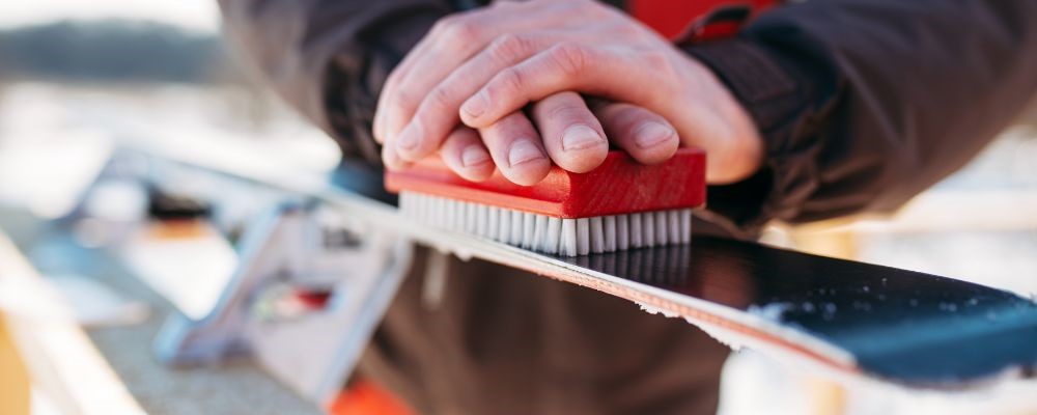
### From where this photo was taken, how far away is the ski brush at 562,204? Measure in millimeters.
328 mm

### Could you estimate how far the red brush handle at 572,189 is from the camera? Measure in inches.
12.9 in

